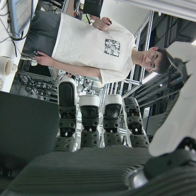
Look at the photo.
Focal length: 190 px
Q: Pick the nearer of the spot at pixel [64, 93] and the operator at [91, 47].
(A) the spot at pixel [64, 93]
(B) the operator at [91, 47]
A: (A)
Q: Who's closer to the camera, the spot at pixel [105, 52] or the spot at pixel [76, 112]?
(A) the spot at pixel [76, 112]
(B) the spot at pixel [105, 52]
A: (A)
Q: between the spot at pixel [81, 38] and the spot at pixel [174, 147] which is further from camera
(A) the spot at pixel [174, 147]
(B) the spot at pixel [81, 38]
A: (B)
Q: Estimate the camera's range to the spot at pixel [14, 45].
(A) 25cm
(B) 109cm
(C) 12cm
(D) 53cm
A: (B)
